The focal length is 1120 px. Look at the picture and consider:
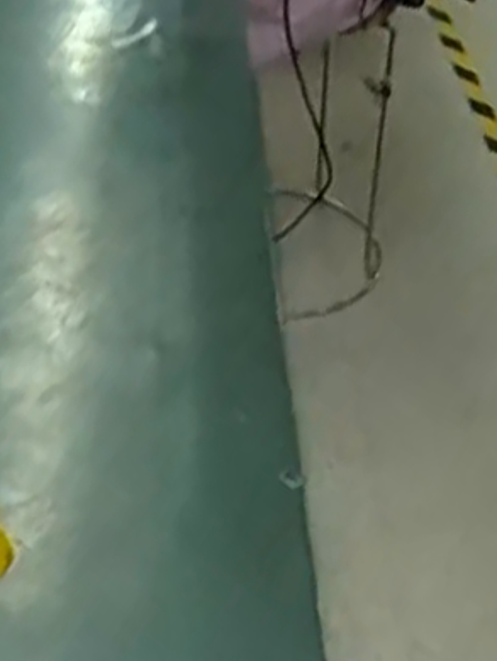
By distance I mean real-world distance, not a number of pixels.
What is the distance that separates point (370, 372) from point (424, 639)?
0.428 meters

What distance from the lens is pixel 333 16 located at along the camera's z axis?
137.2cm

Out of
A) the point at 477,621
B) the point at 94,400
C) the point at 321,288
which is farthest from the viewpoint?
the point at 321,288

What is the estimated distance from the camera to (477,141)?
2.072 m

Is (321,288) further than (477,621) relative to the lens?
Yes

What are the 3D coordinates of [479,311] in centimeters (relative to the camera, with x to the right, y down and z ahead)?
(33.7, -2.7, 164.2)

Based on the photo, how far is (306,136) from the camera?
1.587 metres

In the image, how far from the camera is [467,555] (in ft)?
4.258

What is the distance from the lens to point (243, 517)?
364 mm

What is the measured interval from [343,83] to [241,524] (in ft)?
3.926

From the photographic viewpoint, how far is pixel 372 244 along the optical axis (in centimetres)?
176.9

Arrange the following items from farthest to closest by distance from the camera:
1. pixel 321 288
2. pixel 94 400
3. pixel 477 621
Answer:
pixel 321 288 > pixel 477 621 > pixel 94 400

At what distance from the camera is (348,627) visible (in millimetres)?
1203

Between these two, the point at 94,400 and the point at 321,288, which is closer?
the point at 94,400

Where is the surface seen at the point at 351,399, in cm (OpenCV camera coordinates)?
(13.7, 9.2, 147.6)

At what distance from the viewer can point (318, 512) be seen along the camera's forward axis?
1353mm

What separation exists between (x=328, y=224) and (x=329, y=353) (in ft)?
0.992

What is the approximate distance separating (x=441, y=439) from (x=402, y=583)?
0.897 feet

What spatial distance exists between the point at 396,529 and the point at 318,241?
0.587 metres

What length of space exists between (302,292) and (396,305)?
0.202 m

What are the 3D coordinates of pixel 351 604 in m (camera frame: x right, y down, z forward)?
(0.115, 0.305, 1.224)

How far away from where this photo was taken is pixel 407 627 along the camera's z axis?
1201 millimetres
